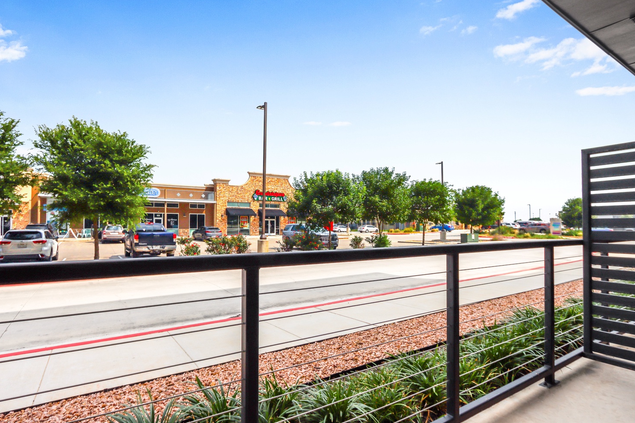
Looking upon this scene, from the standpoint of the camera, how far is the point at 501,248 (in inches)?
111

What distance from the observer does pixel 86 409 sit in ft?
10.2

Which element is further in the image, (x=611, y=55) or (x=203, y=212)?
(x=203, y=212)

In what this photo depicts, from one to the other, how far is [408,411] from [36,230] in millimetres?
17505

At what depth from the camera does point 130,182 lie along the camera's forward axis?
60.2 feet

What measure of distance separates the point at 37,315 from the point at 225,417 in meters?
6.74

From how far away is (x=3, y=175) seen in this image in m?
18.5

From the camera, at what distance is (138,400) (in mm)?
2703

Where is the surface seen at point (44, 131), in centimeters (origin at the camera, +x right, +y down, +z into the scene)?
(-1356, -396, 1785)

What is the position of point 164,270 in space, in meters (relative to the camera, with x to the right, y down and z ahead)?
(-0.59, 0.23, 1.42)

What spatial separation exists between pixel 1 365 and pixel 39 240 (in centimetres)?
1295

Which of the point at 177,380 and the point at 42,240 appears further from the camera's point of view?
the point at 42,240

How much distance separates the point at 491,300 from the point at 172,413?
22.0ft

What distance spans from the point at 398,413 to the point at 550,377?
1.72 m

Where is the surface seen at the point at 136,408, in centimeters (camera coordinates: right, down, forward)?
(-136, 148, 273)

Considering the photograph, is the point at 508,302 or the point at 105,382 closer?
the point at 105,382

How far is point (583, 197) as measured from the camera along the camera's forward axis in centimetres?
397

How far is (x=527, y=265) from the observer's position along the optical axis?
14.8 m

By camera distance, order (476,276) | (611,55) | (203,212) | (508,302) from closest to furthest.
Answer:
(611,55) → (508,302) → (476,276) → (203,212)

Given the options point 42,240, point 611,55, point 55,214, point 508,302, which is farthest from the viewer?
point 55,214

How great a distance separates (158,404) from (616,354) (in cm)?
444

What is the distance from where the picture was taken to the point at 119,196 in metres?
17.9

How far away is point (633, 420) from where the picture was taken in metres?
2.87
